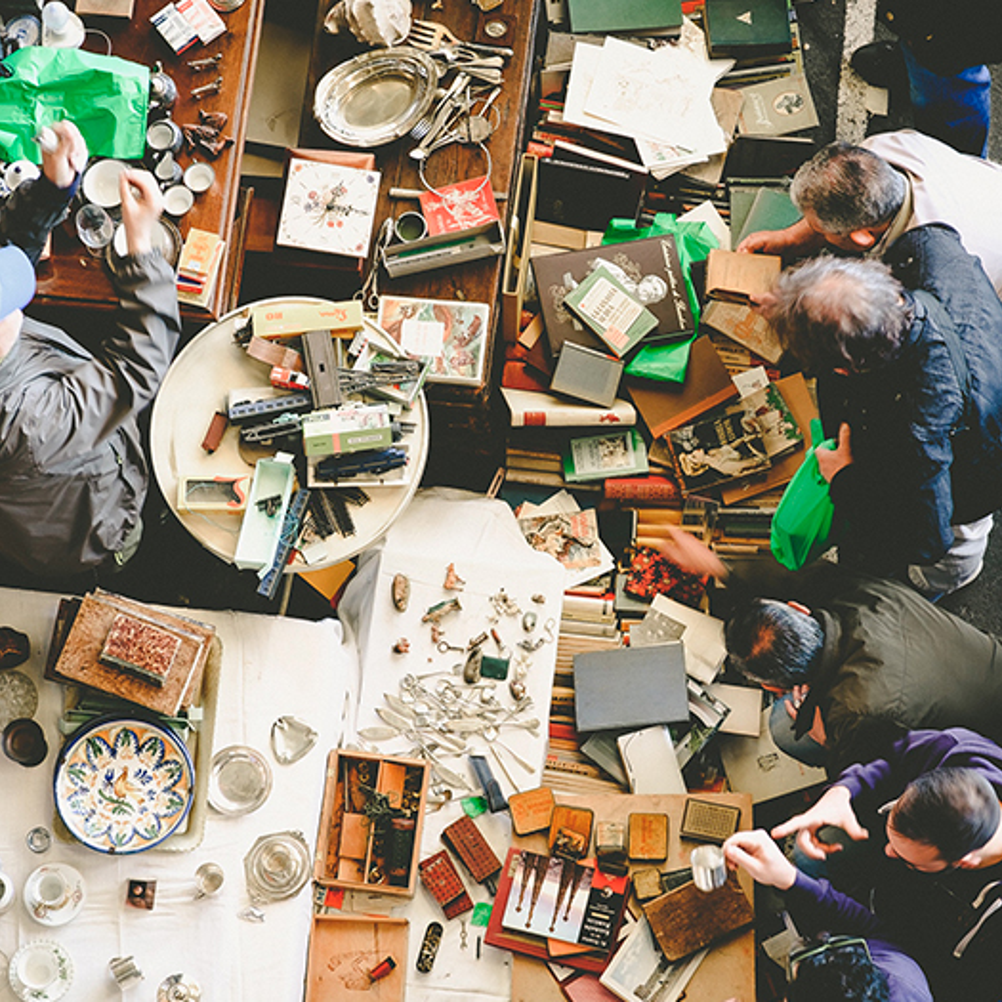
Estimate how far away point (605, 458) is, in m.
4.621
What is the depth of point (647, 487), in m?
4.625
